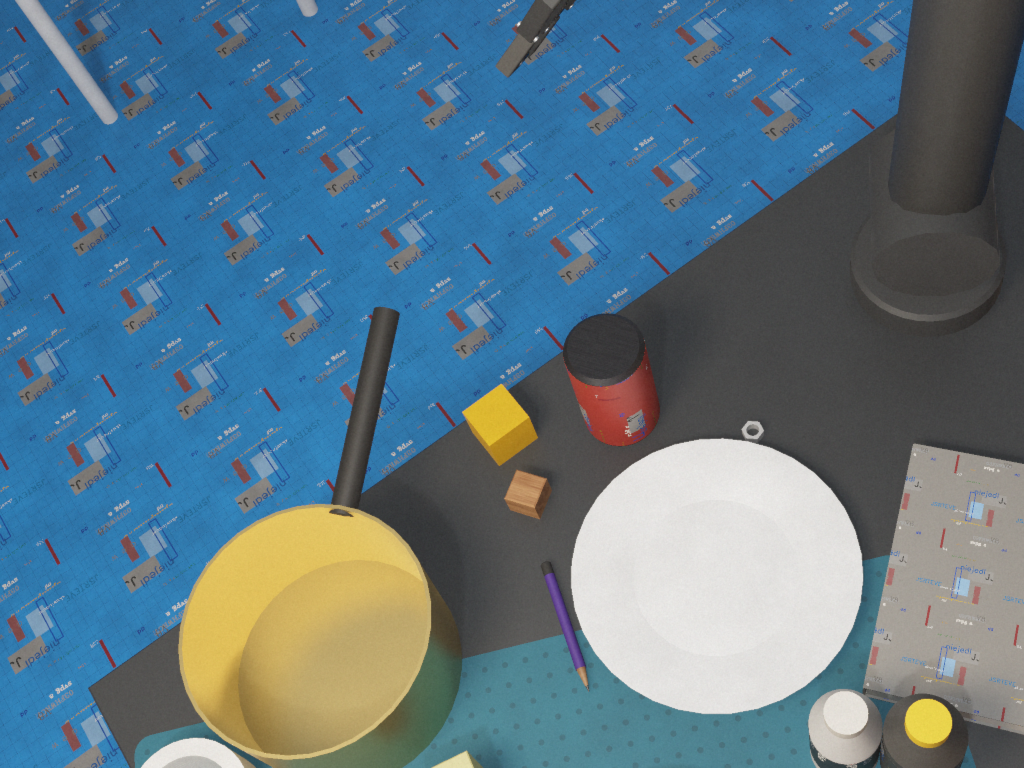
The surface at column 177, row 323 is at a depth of seven feet.
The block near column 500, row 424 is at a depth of four feet.
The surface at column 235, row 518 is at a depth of seven feet.
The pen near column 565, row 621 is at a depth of four feet.
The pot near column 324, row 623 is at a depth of four feet.
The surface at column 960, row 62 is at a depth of three feet.
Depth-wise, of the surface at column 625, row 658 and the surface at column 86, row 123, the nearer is the surface at column 625, row 658.
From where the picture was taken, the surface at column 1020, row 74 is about seven feet away.
